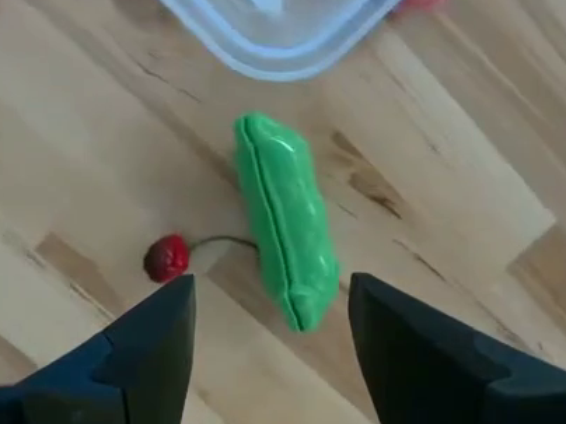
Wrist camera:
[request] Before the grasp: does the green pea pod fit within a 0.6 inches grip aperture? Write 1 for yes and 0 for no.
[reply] 0
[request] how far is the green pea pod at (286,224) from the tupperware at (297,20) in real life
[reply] 3.3 inches.
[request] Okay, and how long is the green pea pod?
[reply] 3.6 inches.
